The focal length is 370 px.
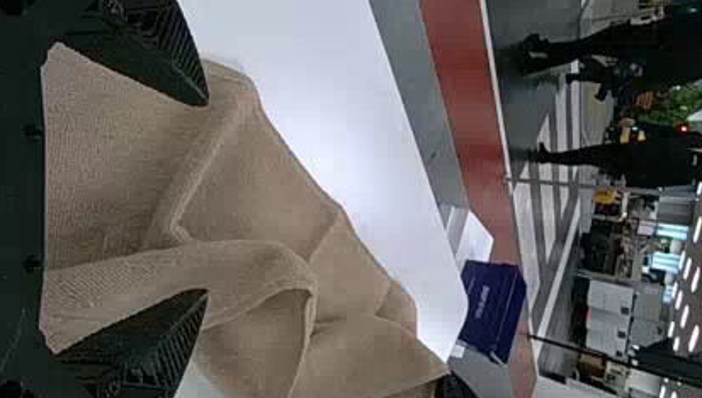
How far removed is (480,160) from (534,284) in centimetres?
273.7

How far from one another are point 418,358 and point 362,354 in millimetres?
64

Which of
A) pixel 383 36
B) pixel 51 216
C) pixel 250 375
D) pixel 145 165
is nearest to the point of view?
pixel 51 216

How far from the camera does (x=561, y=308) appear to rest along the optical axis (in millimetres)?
6493

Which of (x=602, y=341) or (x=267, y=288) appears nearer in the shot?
(x=267, y=288)

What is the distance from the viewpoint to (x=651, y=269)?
6.790 meters

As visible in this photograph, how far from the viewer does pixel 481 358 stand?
139.48 inches

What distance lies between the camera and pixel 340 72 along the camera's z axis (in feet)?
1.407

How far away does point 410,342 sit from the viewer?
1.396 ft

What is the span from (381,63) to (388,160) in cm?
13.1

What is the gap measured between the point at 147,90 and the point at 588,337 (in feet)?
30.063

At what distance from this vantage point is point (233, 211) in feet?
1.113

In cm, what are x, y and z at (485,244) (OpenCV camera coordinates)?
(95.7, 32.1, 261.4)

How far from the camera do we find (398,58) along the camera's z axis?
76.08 inches

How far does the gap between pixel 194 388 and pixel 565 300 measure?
25.395ft

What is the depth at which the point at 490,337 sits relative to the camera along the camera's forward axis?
2.032m

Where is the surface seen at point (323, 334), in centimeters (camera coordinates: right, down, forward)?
(-3.1, 15.3, 41.7)

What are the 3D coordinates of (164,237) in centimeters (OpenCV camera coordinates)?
(-14.2, 2.9, 28.0)

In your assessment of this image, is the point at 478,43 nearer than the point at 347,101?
No

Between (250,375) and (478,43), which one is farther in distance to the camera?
(478,43)

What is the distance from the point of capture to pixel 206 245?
0.280 metres

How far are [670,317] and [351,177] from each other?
28.322 ft

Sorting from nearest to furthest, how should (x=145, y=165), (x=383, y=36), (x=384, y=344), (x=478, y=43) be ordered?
(x=145, y=165)
(x=384, y=344)
(x=383, y=36)
(x=478, y=43)
